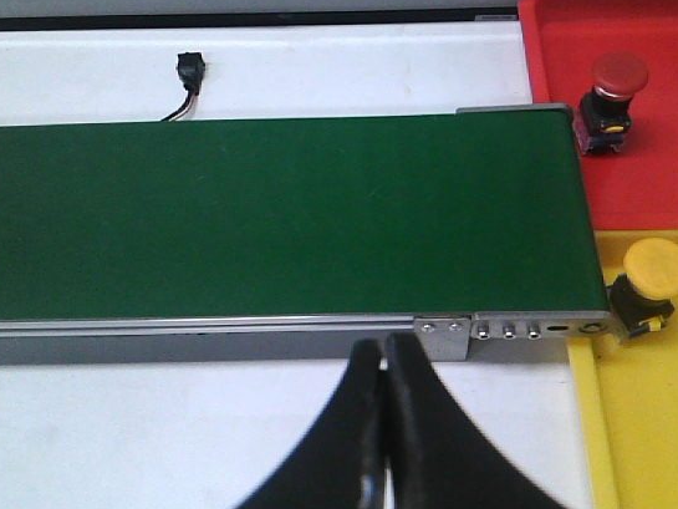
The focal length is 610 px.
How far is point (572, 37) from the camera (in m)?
0.552
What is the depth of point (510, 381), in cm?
39.1
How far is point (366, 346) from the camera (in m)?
0.109
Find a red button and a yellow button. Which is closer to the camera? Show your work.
Red button: at (621, 74), depth ≈ 42.1 cm
Yellow button: at (659, 269), depth ≈ 34.3 cm
Depths: 34.3 < 42.1
Answer: yellow button
